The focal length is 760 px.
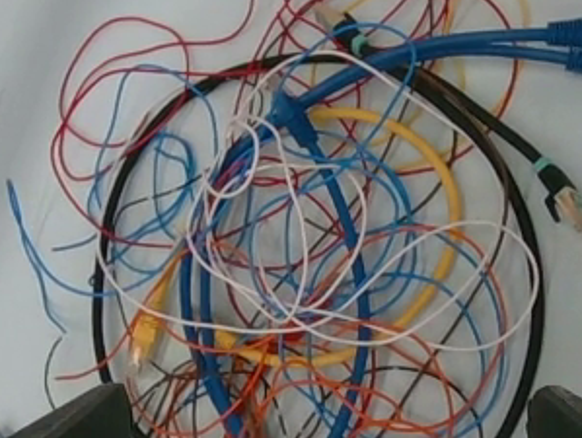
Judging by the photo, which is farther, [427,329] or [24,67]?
[24,67]

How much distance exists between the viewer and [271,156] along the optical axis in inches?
17.30

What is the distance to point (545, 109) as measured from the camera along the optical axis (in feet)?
1.243

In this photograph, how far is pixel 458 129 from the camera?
0.393 meters

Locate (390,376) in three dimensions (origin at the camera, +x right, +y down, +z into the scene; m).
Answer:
(0.049, 0.077, 0.363)

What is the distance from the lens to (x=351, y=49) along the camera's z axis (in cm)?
43.9

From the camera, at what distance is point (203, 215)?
0.436m

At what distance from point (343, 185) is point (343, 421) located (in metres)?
0.131

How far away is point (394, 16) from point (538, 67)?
9.2cm

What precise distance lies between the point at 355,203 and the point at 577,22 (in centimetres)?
14.0

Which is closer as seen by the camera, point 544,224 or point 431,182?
point 544,224

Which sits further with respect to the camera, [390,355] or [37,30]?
[37,30]

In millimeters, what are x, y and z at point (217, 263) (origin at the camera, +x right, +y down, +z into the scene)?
(-40, 25, 418)

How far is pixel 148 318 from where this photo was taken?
17.07 inches

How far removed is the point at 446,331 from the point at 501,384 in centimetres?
3.7

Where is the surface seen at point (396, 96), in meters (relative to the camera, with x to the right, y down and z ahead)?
(0.057, -0.065, 0.415)

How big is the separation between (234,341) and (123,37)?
25.0 cm

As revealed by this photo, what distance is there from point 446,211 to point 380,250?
0.127 ft

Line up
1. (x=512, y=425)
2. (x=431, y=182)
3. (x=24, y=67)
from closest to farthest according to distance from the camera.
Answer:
(x=512, y=425) < (x=431, y=182) < (x=24, y=67)

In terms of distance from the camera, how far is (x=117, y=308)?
0.458m

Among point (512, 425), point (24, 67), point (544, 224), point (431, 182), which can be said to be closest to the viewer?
point (512, 425)

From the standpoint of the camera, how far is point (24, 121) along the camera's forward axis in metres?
0.564

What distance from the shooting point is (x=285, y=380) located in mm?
384
